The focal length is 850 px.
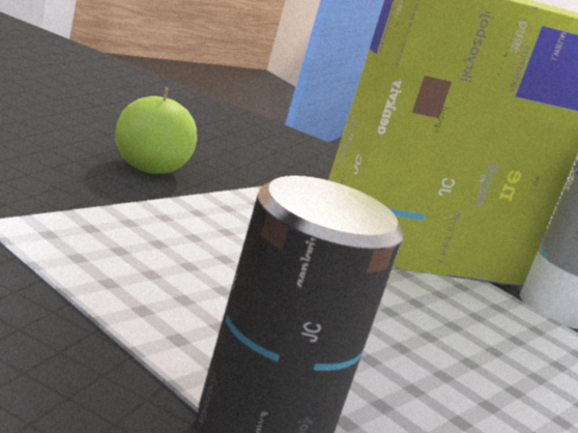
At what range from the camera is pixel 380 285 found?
36.2 centimetres

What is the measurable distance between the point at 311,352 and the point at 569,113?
348 millimetres

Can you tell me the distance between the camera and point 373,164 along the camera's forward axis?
23.51 inches

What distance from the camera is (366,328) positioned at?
1.217 feet

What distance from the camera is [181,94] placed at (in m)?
0.93

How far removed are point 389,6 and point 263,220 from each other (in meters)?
0.30

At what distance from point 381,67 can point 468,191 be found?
0.11 metres

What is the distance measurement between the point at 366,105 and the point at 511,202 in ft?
0.44

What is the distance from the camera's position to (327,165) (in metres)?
0.84

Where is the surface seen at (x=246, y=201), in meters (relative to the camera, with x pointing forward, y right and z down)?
(0.684, -0.035, -0.012)

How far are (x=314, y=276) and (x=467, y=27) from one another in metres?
0.29

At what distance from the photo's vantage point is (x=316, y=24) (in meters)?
2.92

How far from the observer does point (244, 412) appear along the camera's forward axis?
37.4 centimetres

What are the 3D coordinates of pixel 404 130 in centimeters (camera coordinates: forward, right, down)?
(59.1, 8.0, -6.0)

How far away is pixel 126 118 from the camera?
0.66 m

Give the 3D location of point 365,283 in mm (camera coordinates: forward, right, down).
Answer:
(353, 32, 28)

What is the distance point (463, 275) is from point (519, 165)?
0.10 meters

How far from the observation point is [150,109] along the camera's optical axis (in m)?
0.66
